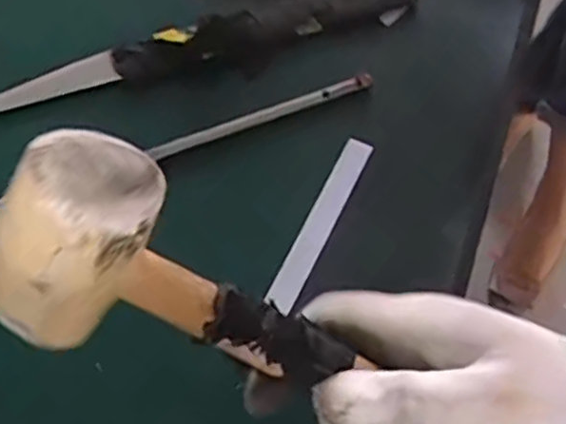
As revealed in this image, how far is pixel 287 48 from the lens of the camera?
16.06 inches

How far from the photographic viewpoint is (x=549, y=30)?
101.3 cm

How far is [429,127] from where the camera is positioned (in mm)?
379

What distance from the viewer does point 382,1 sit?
423 millimetres

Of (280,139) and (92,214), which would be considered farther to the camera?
(280,139)

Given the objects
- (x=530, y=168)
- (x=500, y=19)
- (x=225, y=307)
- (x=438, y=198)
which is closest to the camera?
(x=225, y=307)

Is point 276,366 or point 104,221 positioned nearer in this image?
point 104,221

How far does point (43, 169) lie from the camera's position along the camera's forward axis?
209 millimetres

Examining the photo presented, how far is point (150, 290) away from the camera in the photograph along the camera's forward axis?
0.780 ft

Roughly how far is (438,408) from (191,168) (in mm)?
214

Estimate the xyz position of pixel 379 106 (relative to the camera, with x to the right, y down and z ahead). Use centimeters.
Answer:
(5.5, -6.0, 39.5)

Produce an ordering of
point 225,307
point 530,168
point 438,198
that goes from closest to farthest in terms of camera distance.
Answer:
point 225,307 → point 438,198 → point 530,168

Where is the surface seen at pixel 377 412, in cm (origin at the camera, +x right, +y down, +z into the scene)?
(3.2, 6.8, 22.8)

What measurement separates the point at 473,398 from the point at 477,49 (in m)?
0.242

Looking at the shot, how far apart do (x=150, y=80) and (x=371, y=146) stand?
128 mm

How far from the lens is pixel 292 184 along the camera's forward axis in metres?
0.386

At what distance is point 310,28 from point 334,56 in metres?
0.022

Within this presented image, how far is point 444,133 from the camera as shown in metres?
0.376

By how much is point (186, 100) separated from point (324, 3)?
0.103m

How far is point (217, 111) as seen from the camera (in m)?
0.398

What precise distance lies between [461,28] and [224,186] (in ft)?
0.556

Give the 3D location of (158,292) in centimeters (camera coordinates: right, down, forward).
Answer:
(-4.2, 2.7, 23.8)

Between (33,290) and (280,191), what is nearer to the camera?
(33,290)
